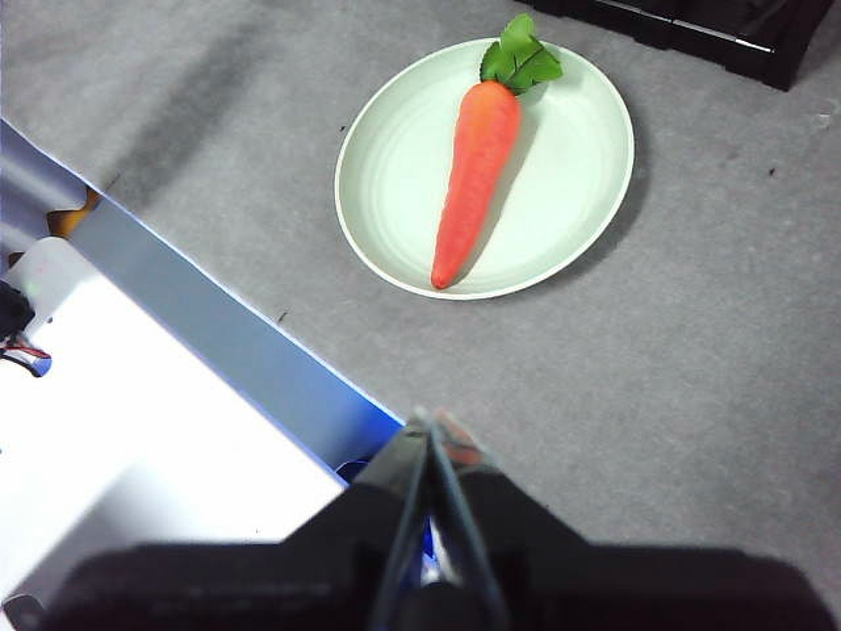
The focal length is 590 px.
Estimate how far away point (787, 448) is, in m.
0.312
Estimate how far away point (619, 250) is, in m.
0.375
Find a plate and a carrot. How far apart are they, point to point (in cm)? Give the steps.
Plate: pixel (561, 187), depth ≈ 40.0 cm
Carrot: pixel (518, 62), depth ≈ 39.9 cm
Offset in the image plane ≈ 8.9 cm
Depth offset = 40.0 - 39.9 = 0.1 cm
Straight-line distance = √(offset in the image plane² + depth offset²) = √(8.9² + 0.1²) = 8.9 cm
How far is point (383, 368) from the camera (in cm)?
39.1
